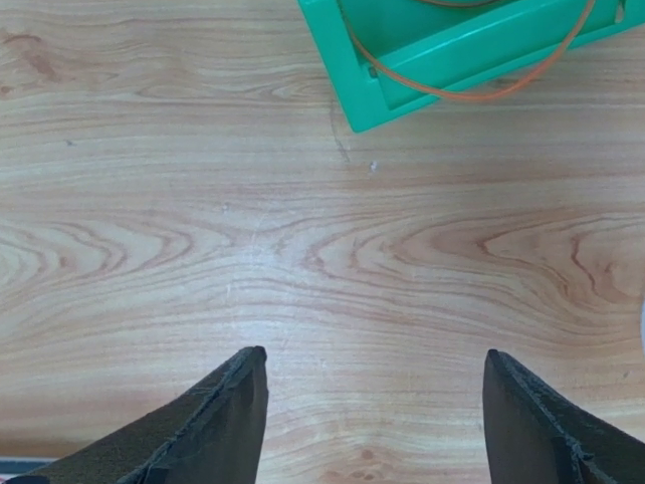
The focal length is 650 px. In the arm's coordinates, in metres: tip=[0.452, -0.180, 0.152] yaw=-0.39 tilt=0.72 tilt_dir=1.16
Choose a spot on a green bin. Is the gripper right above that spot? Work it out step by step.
Green bin: at (436, 68)
Where the gripper would land: (369, 284)
Error right in the image ≈ 0.022 m
Error up in the image ≈ 0.083 m
Image right, in the arm's axes = (cos(yaw), sin(yaw)) = (cos(-0.39), sin(-0.39)) = (0.925, -0.380)
Image up, in the arm's axes = (-sin(yaw), cos(yaw)) = (0.380, 0.925)
Move = error right × image right + error up × image up = 0.022 × (0.925, -0.380) + 0.083 × (0.380, 0.925) = (0.052, 0.068) m
Goal = tip + move = (0.452, -0.180) + (0.052, 0.068) = (0.504, -0.112) m
Length of the move = √(0.052² + 0.068²) = 0.086 m
Lined up (within 0.02 m)? 0.086 ≥ 0.02, so no
